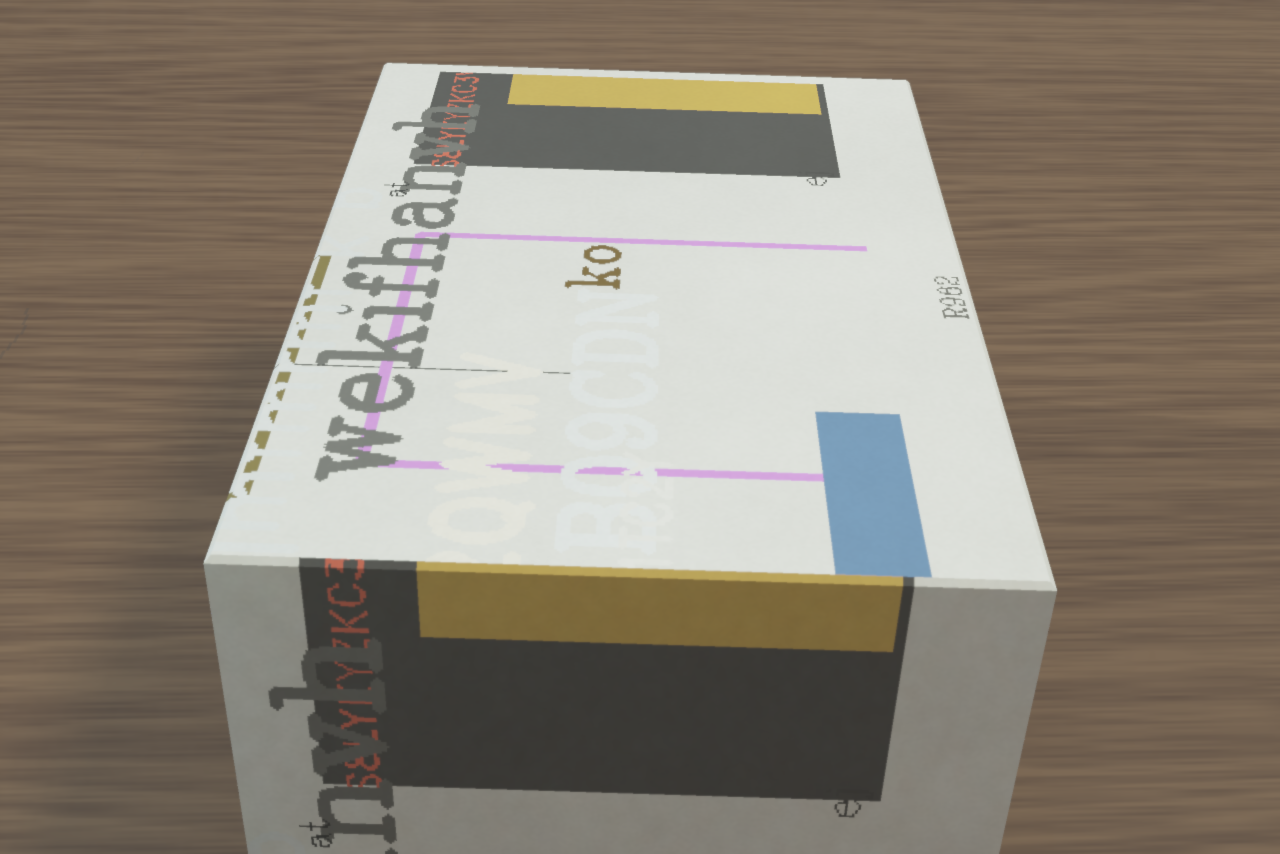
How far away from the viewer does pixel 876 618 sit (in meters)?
0.205

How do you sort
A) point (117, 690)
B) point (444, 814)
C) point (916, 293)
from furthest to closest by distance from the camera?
point (117, 690) → point (916, 293) → point (444, 814)

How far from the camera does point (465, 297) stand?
0.832 ft

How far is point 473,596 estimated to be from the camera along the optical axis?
0.204m

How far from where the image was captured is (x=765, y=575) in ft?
0.662

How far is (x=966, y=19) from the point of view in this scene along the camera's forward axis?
0.548 m

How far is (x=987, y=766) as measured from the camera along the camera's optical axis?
21.9 cm

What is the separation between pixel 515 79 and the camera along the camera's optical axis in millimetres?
322

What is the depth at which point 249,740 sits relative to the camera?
0.716ft

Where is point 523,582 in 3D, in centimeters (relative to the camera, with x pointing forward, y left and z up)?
(20.2, 1.4, -1.9)

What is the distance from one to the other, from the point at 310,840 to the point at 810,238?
12.1 centimetres

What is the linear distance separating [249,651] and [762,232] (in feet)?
0.365

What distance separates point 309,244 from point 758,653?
23.5 cm

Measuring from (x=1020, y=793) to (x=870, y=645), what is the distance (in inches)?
2.97

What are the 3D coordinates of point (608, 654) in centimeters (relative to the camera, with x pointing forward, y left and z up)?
(20.9, 0.4, -2.8)

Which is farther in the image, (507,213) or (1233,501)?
(1233,501)

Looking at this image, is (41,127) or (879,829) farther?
(41,127)
